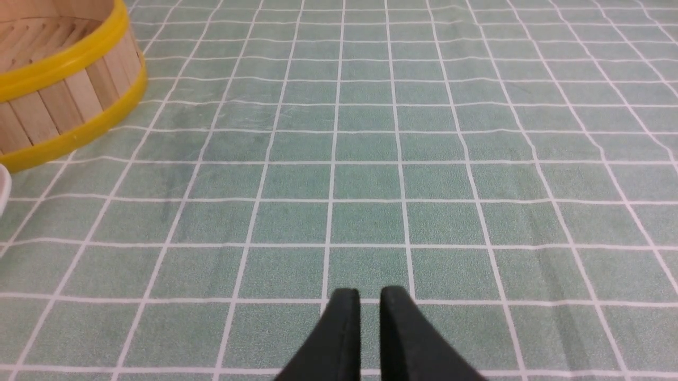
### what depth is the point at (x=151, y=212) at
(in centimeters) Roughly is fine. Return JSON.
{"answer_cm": 32}

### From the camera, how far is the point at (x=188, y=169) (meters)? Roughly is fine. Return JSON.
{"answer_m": 0.35}

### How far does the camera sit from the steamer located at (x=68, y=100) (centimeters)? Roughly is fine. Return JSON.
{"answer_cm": 35}

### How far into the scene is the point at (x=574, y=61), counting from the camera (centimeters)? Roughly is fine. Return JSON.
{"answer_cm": 47}

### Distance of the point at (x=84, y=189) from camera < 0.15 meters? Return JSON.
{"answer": false}

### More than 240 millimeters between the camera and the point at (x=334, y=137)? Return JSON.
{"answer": true}

